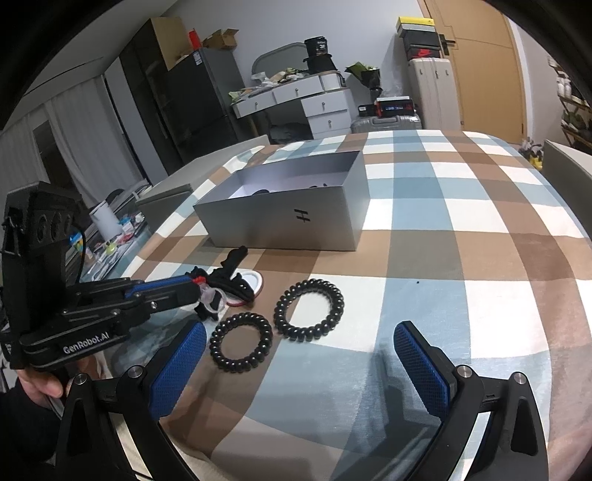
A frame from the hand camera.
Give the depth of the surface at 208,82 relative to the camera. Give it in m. In camera coordinates, the surface at 208,82 has a depth of 1.444 m.
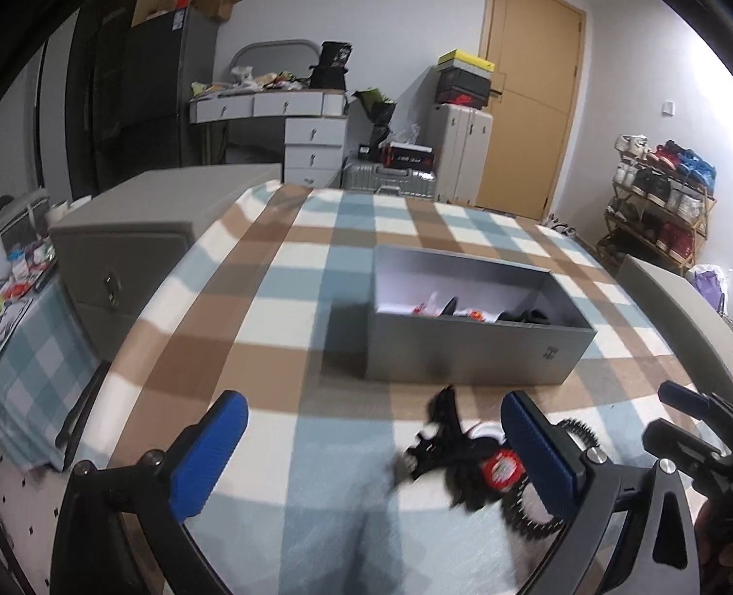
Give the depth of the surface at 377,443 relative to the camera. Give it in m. In camera coordinates, the surface at 377,443 has a depth of 0.171 m.
